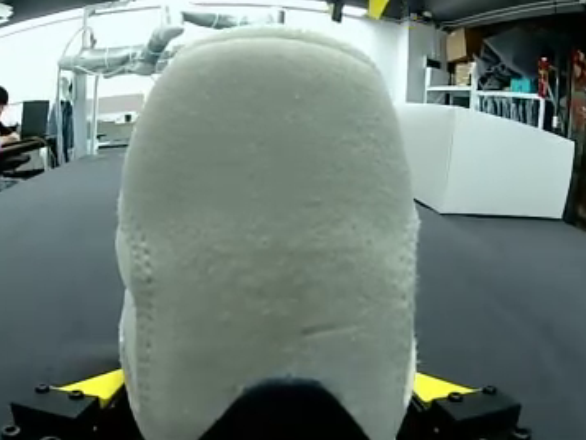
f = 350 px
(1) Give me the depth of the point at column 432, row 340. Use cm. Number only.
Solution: 17.2
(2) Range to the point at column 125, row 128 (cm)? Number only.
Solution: 392.5
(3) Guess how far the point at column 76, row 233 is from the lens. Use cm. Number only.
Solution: 28.0
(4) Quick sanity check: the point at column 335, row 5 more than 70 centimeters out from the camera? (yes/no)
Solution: No.
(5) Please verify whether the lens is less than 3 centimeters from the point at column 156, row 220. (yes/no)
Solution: No.
